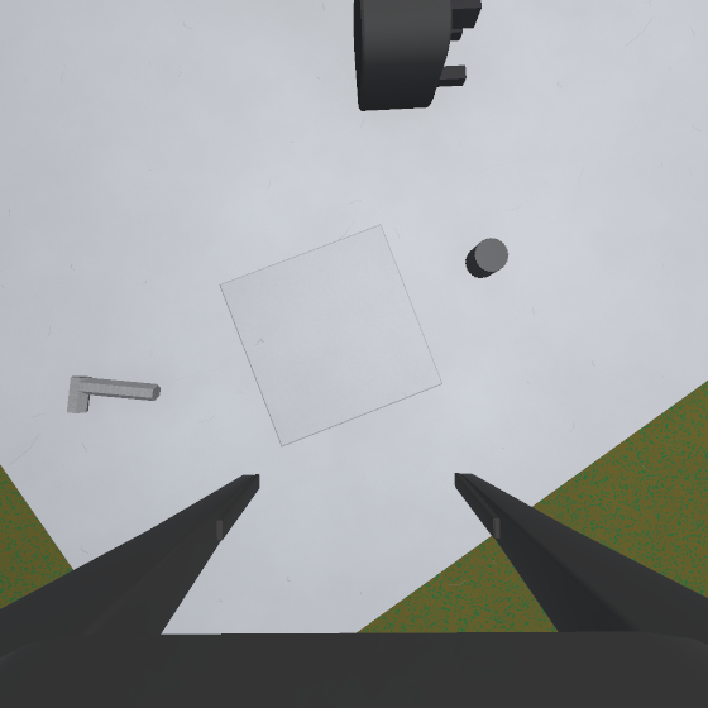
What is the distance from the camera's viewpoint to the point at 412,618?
158mm

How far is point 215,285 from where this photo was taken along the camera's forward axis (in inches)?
6.17

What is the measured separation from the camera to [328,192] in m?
0.158

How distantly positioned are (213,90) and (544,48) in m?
0.171

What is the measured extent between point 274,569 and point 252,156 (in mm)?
207

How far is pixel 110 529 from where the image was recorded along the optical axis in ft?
0.505

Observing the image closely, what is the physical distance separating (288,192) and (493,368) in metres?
0.136

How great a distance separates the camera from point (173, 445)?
0.155 meters

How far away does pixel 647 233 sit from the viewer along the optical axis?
16.2 cm

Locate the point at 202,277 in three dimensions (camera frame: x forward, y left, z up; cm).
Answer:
(15.7, 7.5, 3.8)

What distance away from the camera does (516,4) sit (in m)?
0.162

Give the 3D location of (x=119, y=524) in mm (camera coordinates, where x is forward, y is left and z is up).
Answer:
(154, 115, -83)

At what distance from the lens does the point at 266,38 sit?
159 millimetres

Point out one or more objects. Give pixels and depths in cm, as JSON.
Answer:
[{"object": "hex key", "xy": [106, 388], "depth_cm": 14.8}, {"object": "cap", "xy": [487, 258], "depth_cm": 14.8}, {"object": "cube", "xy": [330, 335], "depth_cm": 10.1}, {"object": "plug", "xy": [407, 49], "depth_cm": 12.4}]

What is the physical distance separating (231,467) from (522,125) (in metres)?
0.227
